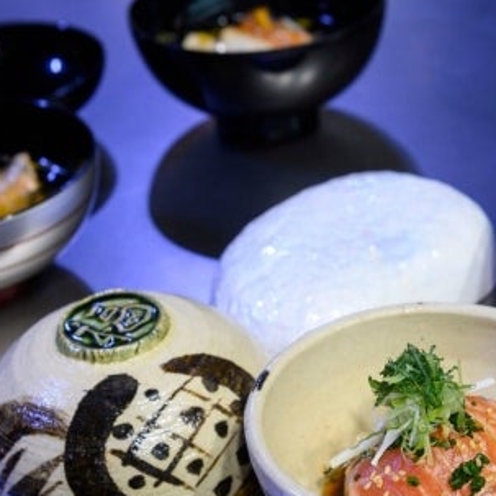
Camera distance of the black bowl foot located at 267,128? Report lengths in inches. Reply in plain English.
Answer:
I'd estimate 33.4 in.
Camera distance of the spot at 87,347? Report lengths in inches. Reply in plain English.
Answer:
I'd estimate 24.0 in.
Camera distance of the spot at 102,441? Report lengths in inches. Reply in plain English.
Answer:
I'd estimate 23.5 in.
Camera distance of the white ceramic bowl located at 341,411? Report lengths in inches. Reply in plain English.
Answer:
I'd estimate 24.3 in.
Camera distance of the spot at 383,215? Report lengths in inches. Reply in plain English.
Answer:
I'd estimate 27.8 in.
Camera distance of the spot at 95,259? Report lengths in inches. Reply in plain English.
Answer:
I'd estimate 30.6 in.
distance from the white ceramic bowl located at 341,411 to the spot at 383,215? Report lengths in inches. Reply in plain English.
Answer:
I'd say 4.5 in.
